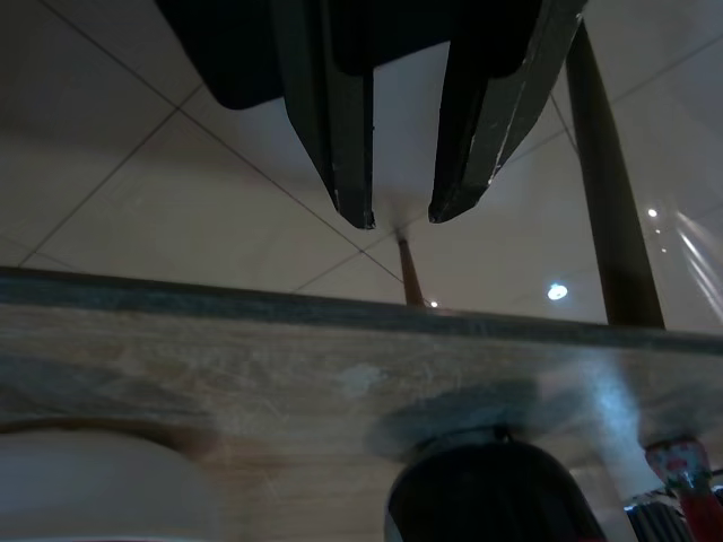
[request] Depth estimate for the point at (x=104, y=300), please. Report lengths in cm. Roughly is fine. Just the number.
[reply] 13
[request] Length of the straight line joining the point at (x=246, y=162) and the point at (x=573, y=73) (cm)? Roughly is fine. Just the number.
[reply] 67
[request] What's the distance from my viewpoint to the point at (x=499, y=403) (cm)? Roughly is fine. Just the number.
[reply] 23
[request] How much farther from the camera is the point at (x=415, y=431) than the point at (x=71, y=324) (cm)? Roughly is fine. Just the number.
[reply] 12
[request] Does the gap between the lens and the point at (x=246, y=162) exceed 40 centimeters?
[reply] yes
